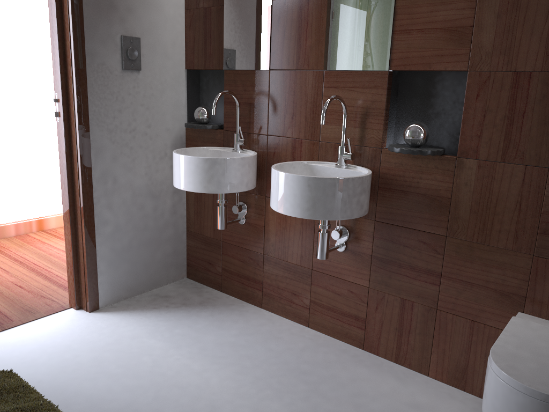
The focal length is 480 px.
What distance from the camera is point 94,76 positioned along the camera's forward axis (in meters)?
2.30

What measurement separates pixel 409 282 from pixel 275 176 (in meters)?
0.74

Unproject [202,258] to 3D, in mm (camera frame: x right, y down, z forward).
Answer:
(-437, 320, 2882)

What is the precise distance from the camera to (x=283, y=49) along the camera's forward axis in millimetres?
2255

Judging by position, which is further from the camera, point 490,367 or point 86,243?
point 86,243

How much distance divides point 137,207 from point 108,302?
1.76ft

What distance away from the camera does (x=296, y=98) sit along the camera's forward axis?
2.26 meters

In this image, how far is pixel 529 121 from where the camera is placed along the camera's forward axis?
5.41 feet

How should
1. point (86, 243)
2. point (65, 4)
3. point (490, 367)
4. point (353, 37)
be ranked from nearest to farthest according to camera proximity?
point (490, 367) → point (353, 37) → point (65, 4) → point (86, 243)

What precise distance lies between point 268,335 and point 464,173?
1.20 meters

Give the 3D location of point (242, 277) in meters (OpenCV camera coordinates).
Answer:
(-0.18, 0.40, 2.69)

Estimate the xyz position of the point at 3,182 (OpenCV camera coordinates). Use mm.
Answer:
(-2030, -175, 3560)

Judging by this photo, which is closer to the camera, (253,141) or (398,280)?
(398,280)

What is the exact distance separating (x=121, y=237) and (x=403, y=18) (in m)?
1.77

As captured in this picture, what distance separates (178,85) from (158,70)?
0.15 metres

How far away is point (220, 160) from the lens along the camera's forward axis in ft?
7.12

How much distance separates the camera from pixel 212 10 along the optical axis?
251cm

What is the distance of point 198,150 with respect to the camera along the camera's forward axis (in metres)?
2.52

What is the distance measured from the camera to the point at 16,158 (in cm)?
360

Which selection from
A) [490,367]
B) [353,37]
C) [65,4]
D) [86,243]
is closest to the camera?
[490,367]

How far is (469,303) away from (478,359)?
227 mm

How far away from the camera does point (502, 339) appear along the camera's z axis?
151cm

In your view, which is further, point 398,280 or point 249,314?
point 249,314
